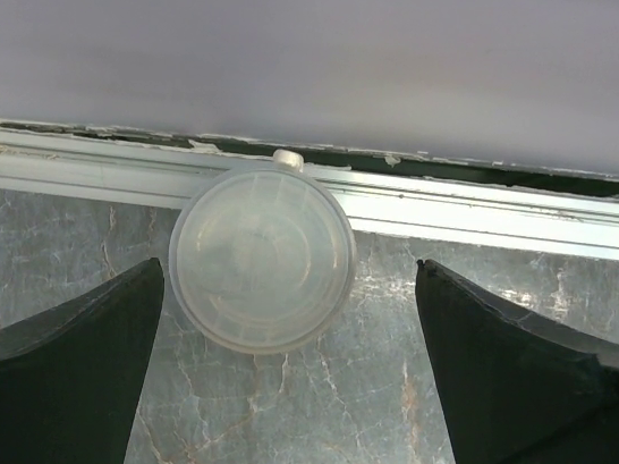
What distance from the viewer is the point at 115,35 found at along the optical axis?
0.981 feet

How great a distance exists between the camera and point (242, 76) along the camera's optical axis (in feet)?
1.035

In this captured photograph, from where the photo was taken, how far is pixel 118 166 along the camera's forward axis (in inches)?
13.44

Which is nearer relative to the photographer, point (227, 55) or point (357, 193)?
point (227, 55)

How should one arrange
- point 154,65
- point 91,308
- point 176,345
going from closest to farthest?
1. point 91,308
2. point 176,345
3. point 154,65

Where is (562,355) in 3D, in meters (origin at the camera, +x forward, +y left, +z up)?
(0.076, -0.043, -0.021)

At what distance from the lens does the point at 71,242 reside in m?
0.289

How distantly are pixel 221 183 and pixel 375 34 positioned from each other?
0.198 meters

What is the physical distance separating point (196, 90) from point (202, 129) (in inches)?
1.26

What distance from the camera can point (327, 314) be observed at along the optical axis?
155 millimetres

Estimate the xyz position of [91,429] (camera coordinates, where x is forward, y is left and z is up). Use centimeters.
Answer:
(9.6, 4.8, -4.4)

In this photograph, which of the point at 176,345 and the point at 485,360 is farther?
the point at 176,345

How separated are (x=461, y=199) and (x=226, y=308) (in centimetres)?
26.0

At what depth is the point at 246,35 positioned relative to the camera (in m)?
0.299

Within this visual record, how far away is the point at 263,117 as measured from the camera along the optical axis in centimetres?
33.6

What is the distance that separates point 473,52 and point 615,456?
286 mm

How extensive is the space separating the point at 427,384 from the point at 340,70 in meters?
0.222

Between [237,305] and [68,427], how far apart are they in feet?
0.238

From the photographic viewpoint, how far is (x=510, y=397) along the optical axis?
0.089m

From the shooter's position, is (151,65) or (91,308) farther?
(151,65)

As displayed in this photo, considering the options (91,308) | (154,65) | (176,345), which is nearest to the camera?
(91,308)

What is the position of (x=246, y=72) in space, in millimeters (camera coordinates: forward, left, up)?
(314, 45, 115)

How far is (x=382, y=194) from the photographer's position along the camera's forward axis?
352 mm
